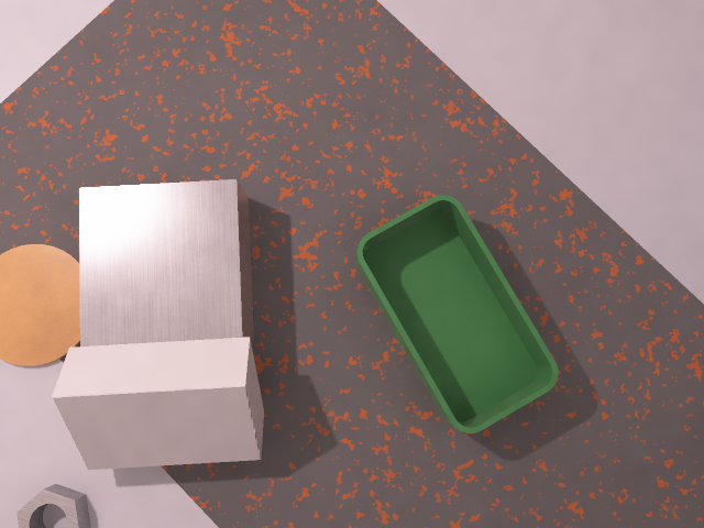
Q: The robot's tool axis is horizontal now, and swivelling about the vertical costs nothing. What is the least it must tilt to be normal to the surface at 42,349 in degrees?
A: 90
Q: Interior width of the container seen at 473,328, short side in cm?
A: 7.1
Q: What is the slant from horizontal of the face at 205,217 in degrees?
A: 0
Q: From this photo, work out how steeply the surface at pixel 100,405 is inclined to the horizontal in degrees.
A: 48
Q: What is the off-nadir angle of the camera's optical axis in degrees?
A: 8
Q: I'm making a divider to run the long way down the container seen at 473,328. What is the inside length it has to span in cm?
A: 13.9
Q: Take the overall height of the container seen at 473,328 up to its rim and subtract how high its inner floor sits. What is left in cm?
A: 3.8
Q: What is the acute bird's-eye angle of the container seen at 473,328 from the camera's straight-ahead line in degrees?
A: 30
